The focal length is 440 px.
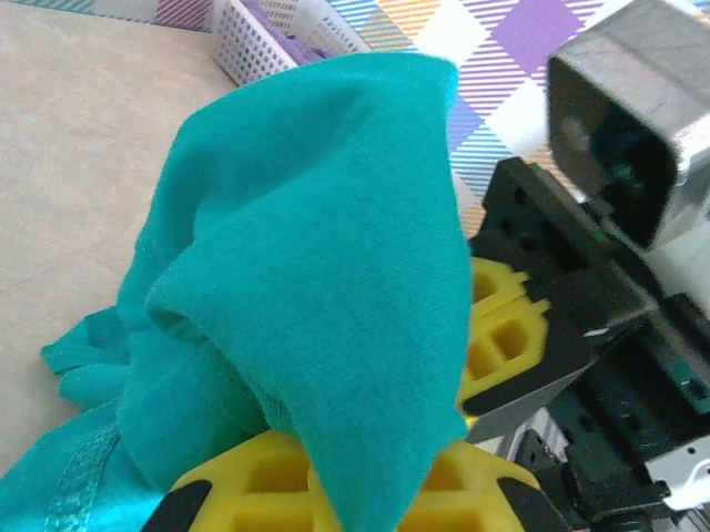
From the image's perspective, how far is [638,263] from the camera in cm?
13.3

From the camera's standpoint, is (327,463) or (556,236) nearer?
(327,463)

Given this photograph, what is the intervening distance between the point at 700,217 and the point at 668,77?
35 millimetres

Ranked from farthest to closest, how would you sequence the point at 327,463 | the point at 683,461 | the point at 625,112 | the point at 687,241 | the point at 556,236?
1. the point at 683,461
2. the point at 556,236
3. the point at 687,241
4. the point at 625,112
5. the point at 327,463

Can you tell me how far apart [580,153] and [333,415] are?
0.100m

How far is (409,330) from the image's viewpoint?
0.062 metres

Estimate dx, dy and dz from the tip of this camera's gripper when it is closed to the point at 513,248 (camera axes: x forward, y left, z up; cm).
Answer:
(4.8, -5.2, 4.1)

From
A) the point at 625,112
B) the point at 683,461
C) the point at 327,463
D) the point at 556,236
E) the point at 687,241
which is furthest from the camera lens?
the point at 683,461

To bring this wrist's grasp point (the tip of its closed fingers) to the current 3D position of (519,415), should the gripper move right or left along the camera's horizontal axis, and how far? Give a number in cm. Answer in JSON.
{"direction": "right", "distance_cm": 4.9}

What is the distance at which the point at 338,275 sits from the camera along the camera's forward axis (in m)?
0.067

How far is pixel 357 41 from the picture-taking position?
725 millimetres

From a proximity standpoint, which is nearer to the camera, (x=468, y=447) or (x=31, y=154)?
(x=468, y=447)

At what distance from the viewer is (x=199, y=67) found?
59.1 cm

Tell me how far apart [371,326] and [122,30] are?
631 mm

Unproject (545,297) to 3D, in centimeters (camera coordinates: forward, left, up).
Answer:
(12.5, -5.7, -0.9)

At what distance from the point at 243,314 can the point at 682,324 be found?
0.403 feet

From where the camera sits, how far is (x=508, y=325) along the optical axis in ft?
0.409

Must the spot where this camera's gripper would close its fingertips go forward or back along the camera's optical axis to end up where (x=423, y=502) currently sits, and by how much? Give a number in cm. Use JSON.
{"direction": "back", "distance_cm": 3.4}

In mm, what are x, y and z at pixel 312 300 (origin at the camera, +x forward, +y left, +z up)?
(67, 6, -5)

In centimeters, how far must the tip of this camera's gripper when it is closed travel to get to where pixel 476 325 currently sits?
5.3

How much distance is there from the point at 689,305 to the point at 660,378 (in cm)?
2.7

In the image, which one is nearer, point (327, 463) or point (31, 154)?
point (327, 463)

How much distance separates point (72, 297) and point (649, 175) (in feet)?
1.169

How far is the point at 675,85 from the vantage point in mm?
80

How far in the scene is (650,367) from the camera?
0.136 meters

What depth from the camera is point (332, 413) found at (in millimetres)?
61

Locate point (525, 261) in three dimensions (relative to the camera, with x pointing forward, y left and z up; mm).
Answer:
(137, -56, 2)
